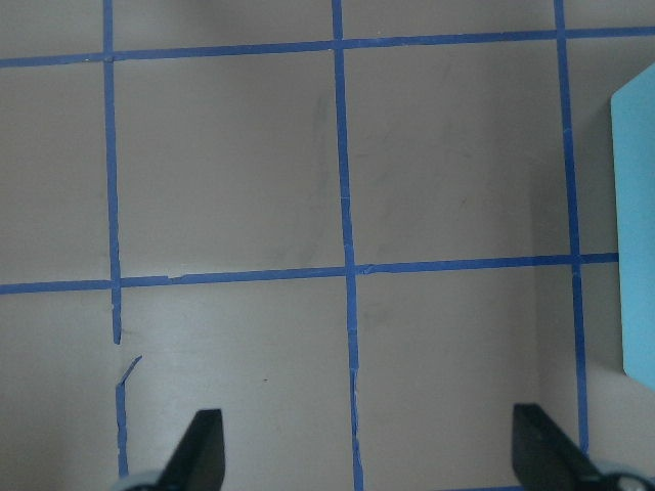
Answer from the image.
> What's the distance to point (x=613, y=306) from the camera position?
19.7 inches.
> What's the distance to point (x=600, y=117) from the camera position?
19.8 inches.
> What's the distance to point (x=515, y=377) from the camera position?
19.6 inches.
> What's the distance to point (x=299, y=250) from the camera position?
19.6 inches.
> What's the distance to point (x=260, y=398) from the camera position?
19.6 inches.
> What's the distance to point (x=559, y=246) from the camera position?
19.7 inches.
